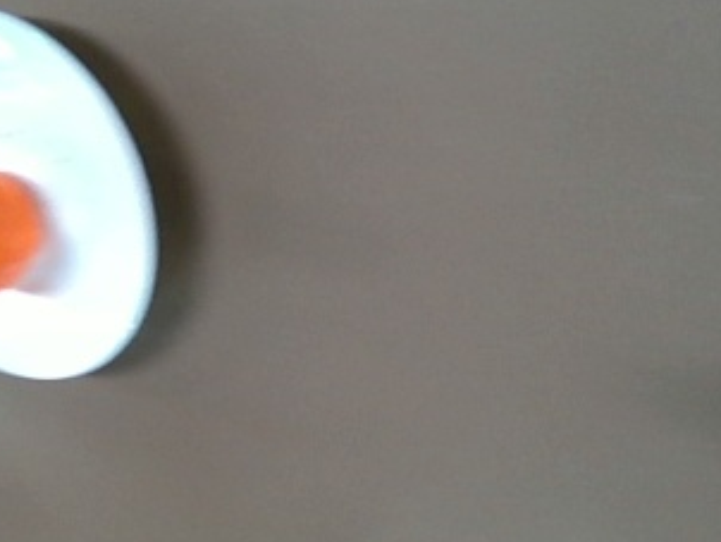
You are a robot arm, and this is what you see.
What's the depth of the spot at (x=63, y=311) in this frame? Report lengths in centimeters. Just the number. 54.8
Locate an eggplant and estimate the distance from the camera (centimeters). No eggplant in view.
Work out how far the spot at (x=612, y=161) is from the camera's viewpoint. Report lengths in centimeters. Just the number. 41.0
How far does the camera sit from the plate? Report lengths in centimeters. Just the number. 51.6
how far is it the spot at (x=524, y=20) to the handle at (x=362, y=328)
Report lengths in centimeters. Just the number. Handle not found.
